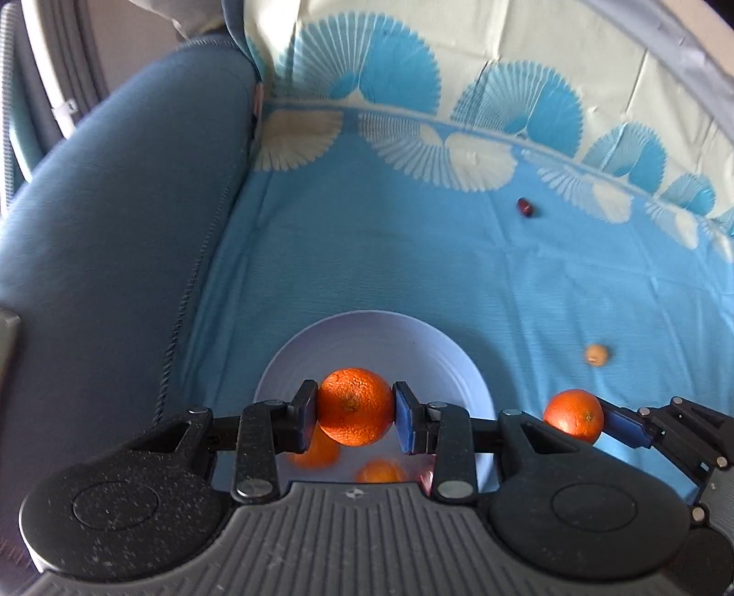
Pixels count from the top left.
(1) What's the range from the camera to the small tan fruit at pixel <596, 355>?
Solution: 31.4 cm
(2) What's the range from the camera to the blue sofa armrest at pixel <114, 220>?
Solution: 19.8 cm
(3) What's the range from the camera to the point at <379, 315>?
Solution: 30.3 cm
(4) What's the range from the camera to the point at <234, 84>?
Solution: 36.2 cm
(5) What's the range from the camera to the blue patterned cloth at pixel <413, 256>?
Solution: 38.0 cm
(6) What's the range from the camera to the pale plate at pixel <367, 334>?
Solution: 30.2 cm
